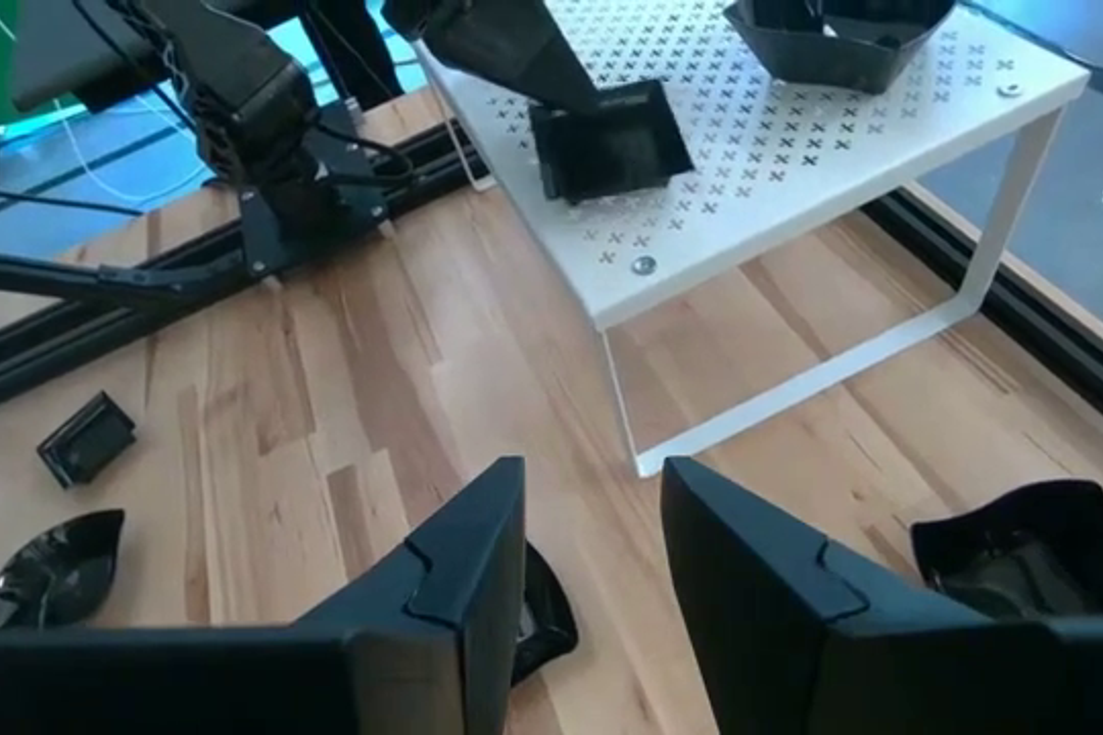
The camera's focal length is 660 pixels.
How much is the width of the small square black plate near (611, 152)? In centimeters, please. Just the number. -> 6.1
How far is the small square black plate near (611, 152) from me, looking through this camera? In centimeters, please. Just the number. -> 29.0
